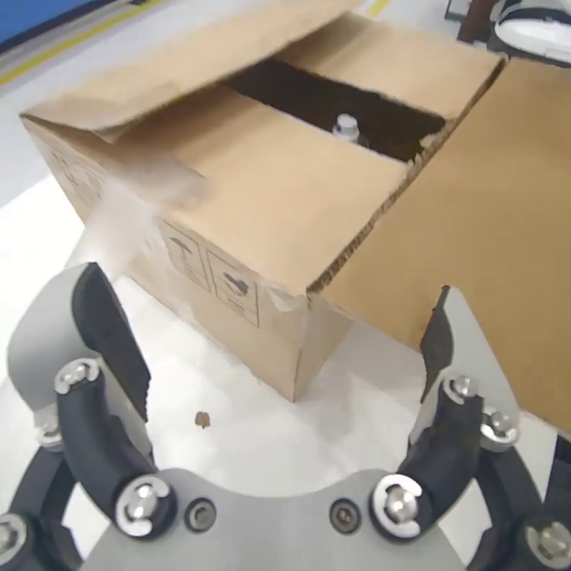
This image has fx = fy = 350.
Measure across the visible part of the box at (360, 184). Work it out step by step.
Real size: about 30.4 cm
Edge pixels: (323, 362), (394, 27)
Apparent size = sqrt((394 - 323)^2 + (362 - 27)^2) = 342 px
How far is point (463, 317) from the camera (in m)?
0.10
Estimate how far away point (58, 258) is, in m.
0.35
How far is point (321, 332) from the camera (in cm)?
20.2
